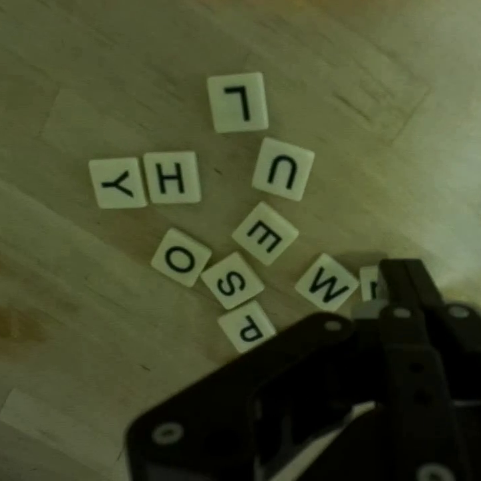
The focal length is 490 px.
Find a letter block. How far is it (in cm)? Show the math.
Location: (264, 234)
Opposite edges: (246, 217), (284, 250)
Apparent size = √((284 − 246)² + (250 − 217)²) = 50 px
Real size ≈ 1.9 cm
Distance from the camera = focal length × real size ÷ apparent size = 490 × 1.9 ÷ 50 = 18.6 cm
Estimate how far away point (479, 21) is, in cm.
15.2
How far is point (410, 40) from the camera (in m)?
0.156
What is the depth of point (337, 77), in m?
0.163
